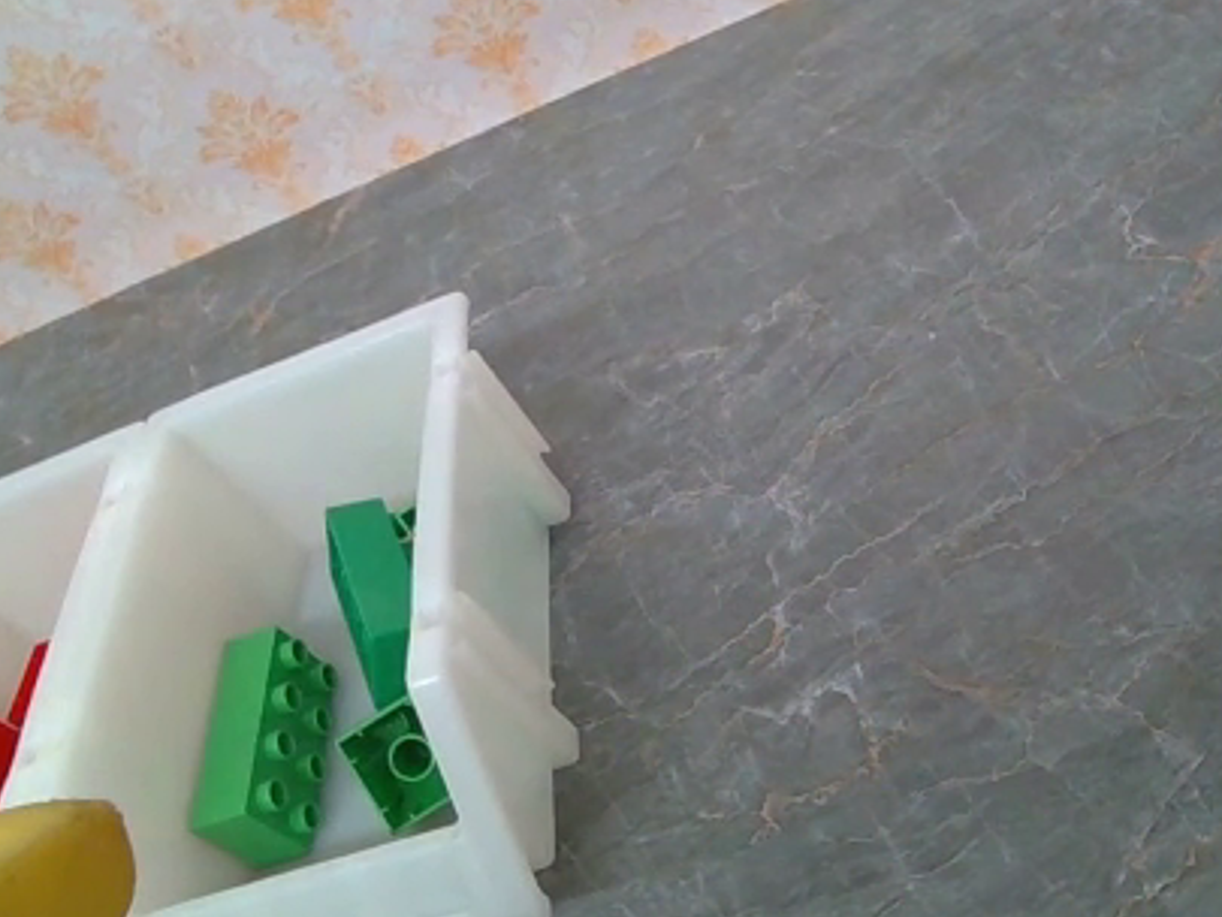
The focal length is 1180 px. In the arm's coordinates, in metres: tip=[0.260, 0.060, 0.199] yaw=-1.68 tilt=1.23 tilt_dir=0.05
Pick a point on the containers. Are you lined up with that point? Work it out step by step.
Containers: pixel (484, 610)
Spot straight below the gripper: below the image
Gap right in the image ≈ -0.121 m
Gap up in the image ≈ 0.130 m
Image right, in the arm's axes = (cos(yaw), sin(yaw)) = (cos(-1.68), sin(-1.68)) = (-0.109, -0.994)
Image up, in the arm's axes = (-sin(yaw), cos(yaw)) = (0.994, -0.109)
Move = gap right × image right + gap up × image up = -0.121 × (-0.109, -0.994) + 0.130 × (0.994, -0.109) = (0.142, 0.106) m
New position = tip + move = (0.260, 0.060) + (0.142, 0.106) = (0.402, 0.166) m
Length of the move = √(0.142² + 0.106²) = 0.177 m
Lined up (within 0.02 m)? 0.177 ≥ 0.02, so no
